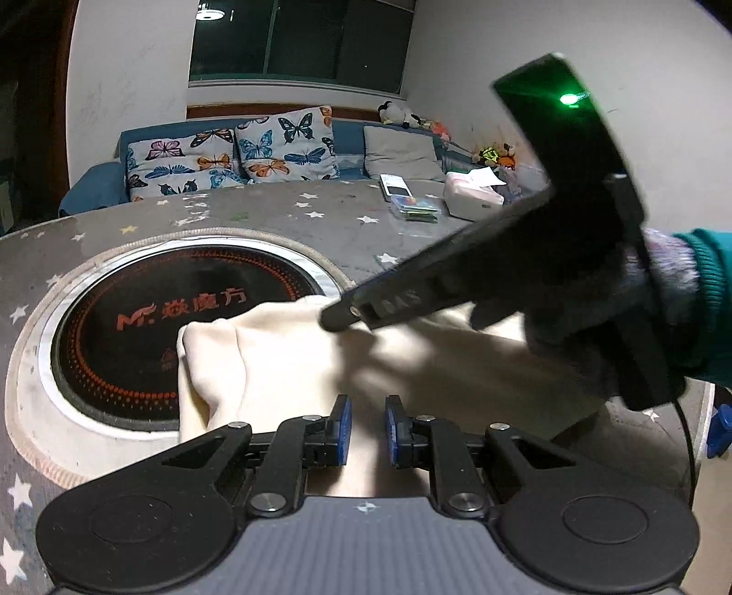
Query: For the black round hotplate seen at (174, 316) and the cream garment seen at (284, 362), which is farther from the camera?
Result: black round hotplate
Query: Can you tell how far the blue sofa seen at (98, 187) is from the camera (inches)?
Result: 37.5
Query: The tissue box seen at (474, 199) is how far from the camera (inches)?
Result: 20.1
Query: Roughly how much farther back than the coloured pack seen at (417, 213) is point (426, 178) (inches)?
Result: 68.5
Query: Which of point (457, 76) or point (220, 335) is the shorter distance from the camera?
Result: point (220, 335)
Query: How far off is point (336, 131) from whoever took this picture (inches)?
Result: 78.4
